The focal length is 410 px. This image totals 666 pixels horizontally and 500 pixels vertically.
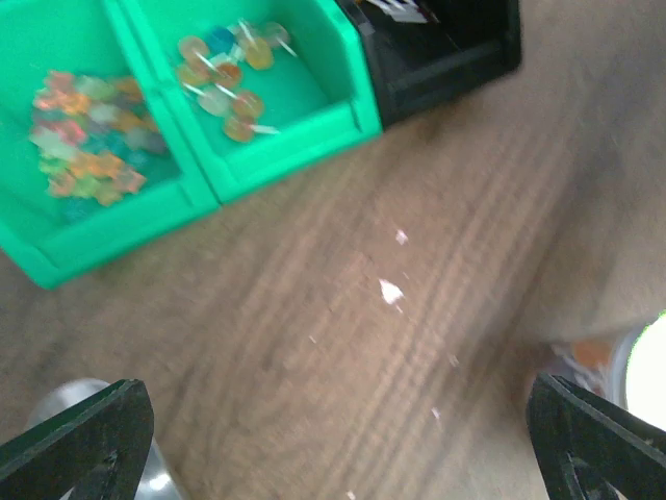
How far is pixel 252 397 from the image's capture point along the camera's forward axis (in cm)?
25.2

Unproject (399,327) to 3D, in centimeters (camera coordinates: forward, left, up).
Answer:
(26.5, -4.0, -4.8)

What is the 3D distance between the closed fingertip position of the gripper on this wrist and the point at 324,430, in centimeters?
16.7

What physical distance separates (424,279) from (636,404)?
13.9 centimetres

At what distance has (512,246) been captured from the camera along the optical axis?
0.28 meters

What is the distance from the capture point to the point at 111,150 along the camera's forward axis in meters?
0.31

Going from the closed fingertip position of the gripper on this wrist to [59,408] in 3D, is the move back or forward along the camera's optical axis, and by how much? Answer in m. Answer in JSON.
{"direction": "forward", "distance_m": 0.098}

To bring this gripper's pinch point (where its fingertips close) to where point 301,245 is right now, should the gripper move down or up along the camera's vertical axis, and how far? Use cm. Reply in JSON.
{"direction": "up", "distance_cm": 4.0}

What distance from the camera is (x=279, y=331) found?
266 mm

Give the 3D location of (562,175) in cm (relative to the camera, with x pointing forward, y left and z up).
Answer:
(30.0, -16.7, 5.8)

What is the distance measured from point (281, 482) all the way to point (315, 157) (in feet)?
0.67

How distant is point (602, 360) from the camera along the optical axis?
0.18 m

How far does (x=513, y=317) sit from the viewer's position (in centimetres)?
26.6

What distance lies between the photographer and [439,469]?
0.24 meters

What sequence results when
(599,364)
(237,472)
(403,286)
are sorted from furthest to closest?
1. (403,286)
2. (237,472)
3. (599,364)

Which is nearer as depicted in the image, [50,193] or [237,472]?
[237,472]

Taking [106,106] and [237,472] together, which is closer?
[237,472]

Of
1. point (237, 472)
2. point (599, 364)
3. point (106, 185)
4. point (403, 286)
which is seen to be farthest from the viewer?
point (106, 185)

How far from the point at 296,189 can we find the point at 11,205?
177 millimetres

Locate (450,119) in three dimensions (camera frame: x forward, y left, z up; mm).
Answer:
(319, -88, 105)

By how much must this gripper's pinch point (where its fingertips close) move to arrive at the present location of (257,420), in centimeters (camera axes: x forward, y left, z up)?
(15.3, 4.9, -6.7)

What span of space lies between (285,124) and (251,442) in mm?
224

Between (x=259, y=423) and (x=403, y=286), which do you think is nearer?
(x=259, y=423)

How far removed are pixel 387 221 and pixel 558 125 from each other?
0.16 metres

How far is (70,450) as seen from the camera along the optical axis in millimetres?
69

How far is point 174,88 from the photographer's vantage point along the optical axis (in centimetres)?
23.2

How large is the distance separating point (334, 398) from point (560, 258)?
17.9cm
